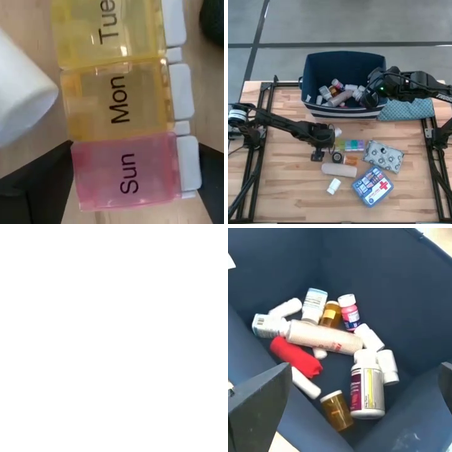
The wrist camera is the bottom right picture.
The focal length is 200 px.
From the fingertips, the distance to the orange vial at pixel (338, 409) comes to 0.298 m.
